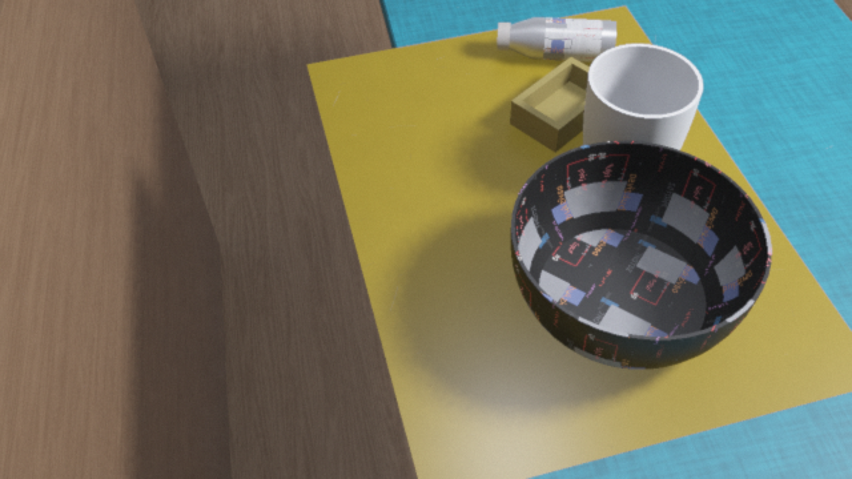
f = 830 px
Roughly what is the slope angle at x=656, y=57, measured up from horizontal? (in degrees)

Around 89 deg

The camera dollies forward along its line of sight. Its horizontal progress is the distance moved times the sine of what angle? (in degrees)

Around 39 deg

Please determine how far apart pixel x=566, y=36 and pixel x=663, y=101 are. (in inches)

Around 6 inches

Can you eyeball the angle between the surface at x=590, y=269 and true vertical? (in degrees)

Around 90 deg

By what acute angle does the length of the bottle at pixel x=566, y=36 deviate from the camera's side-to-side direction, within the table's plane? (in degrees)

Around 6 deg

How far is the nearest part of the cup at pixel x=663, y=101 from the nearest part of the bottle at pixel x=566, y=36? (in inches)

Around 4 inches

